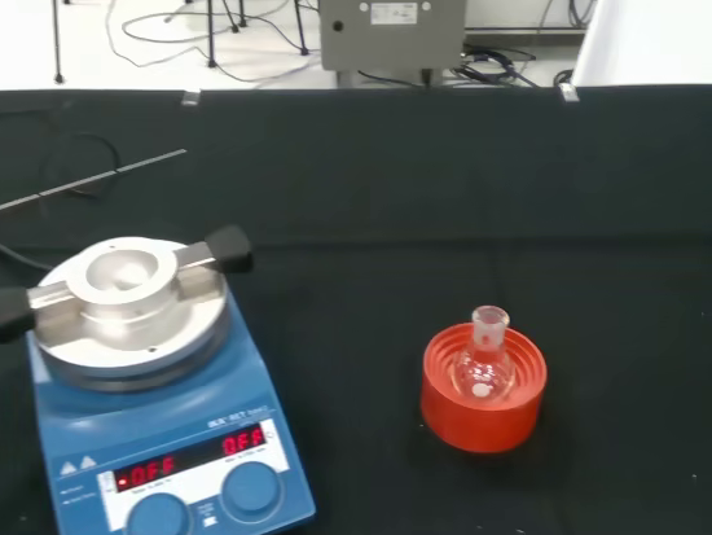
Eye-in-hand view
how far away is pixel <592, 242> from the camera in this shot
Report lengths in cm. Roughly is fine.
81 centimetres
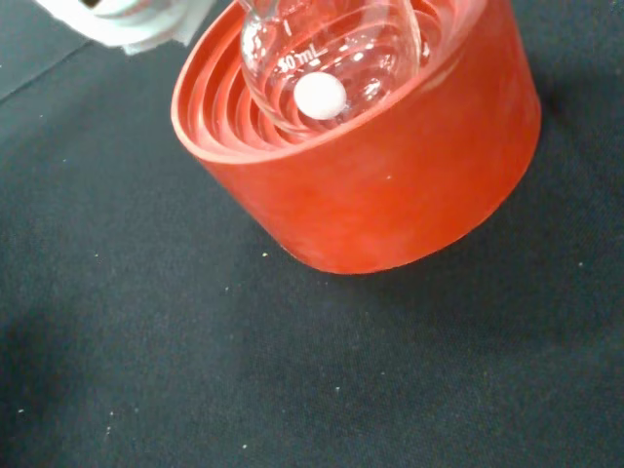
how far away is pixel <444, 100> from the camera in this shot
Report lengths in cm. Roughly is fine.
13 centimetres
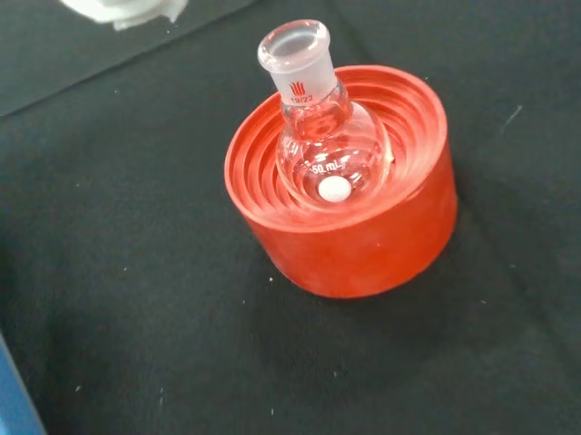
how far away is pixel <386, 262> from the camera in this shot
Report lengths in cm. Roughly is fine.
22 centimetres
